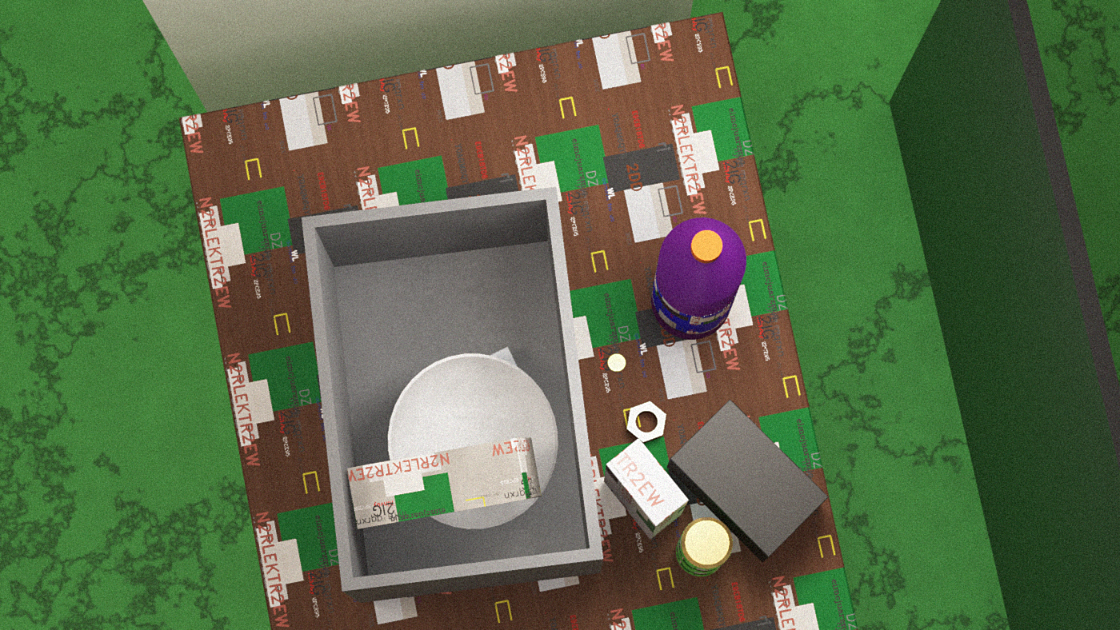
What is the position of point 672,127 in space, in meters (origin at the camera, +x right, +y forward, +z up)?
(0.125, 2.768, 0.208)

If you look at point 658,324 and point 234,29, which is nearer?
point 658,324

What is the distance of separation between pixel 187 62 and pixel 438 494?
761mm

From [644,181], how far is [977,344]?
24.58 inches

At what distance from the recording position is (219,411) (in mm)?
3380

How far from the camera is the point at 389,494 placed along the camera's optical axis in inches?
99.12

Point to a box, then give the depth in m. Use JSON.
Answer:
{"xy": [444, 482], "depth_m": 2.509}

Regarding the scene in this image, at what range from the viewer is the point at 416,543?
2.69m

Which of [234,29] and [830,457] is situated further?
[830,457]

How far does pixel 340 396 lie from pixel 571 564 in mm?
310

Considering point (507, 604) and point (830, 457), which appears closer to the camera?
point (507, 604)

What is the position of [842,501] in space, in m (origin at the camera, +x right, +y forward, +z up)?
(0.380, 3.358, -0.251)

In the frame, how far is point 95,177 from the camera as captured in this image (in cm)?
343.5

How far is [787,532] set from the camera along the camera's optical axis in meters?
2.61

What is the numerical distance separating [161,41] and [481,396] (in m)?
1.03

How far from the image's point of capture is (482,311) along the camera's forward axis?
2732 mm

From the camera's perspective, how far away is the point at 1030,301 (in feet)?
9.22

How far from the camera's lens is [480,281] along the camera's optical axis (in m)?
2.74
